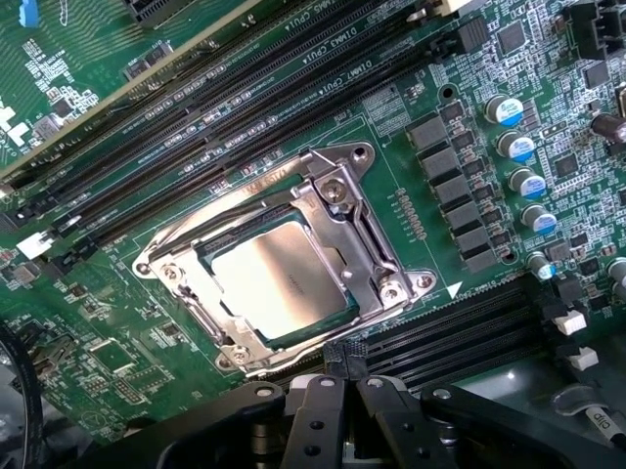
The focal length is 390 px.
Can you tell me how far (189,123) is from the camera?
124 millimetres

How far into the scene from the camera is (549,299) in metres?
0.13

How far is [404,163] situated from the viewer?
129 mm

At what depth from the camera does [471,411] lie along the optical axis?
0.09m

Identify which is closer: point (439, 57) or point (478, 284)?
point (439, 57)

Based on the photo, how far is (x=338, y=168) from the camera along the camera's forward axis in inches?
4.97

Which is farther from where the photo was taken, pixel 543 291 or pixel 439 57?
pixel 543 291

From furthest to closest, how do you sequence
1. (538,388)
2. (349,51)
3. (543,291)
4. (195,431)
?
(538,388) > (543,291) > (349,51) > (195,431)

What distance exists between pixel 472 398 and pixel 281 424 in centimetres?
4.9

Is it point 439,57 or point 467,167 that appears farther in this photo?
point 467,167

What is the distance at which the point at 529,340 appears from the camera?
155 millimetres

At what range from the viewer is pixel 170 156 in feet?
0.42

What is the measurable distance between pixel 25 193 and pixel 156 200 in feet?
0.14

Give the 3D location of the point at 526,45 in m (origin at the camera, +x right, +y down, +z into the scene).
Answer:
(0.063, -0.057, 0.112)

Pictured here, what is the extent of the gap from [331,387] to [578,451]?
56 mm

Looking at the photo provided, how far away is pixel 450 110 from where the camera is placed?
12.1cm

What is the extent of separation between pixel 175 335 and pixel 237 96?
10.6cm

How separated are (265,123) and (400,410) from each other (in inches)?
3.61

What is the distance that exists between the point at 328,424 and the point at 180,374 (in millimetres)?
118

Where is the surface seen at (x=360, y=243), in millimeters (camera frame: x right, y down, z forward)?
(17, 2, 136)

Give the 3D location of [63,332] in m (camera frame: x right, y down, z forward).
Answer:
(-0.111, 0.042, 0.170)

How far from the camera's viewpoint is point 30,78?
12.1 centimetres

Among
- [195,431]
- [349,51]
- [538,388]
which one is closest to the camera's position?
[195,431]
